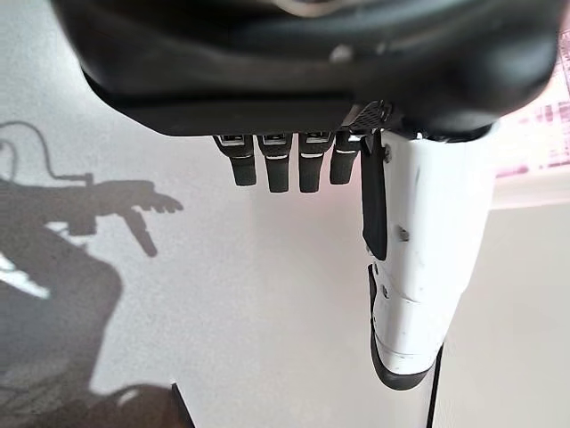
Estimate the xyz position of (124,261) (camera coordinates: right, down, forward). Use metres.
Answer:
(-0.312, 0.099, 0.535)

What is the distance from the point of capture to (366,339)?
40.78 inches

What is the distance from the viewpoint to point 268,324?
2.451 ft

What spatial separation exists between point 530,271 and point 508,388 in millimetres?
477

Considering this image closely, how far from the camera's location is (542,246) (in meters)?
1.259

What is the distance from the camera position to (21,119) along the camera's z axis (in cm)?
45.6

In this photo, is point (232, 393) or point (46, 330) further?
point (232, 393)

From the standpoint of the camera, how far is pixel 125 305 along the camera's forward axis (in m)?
0.529

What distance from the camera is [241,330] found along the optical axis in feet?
2.270

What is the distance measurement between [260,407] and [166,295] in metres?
0.375

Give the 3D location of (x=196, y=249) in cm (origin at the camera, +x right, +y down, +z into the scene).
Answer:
(-21.2, 9.0, 63.4)

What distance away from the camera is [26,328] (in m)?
0.432

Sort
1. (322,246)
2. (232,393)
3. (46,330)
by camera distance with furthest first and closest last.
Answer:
(322,246) > (232,393) > (46,330)

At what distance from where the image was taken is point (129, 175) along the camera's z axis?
55.8cm

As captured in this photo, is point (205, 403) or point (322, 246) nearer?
point (205, 403)

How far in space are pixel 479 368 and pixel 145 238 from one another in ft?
4.237

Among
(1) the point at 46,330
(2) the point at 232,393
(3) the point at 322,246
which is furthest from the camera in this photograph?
(3) the point at 322,246

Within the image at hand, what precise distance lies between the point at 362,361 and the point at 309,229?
20.37 inches

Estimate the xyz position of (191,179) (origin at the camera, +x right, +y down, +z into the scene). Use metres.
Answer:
(-0.223, -0.063, 0.639)

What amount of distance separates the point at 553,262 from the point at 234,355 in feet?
4.467

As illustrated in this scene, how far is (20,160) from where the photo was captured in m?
0.449

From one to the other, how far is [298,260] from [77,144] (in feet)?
1.913

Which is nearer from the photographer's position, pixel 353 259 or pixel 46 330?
pixel 46 330
